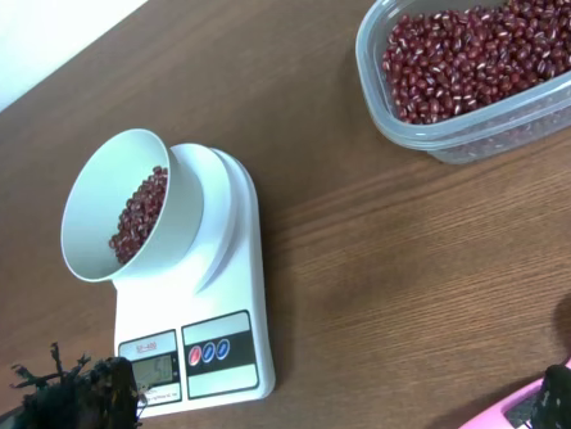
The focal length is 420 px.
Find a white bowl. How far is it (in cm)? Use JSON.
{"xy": [132, 153], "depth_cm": 34.4}
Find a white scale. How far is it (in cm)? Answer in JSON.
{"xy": [189, 326], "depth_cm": 32.5}
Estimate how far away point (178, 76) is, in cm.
47.0
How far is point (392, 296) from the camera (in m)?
0.281
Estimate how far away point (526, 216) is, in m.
0.256
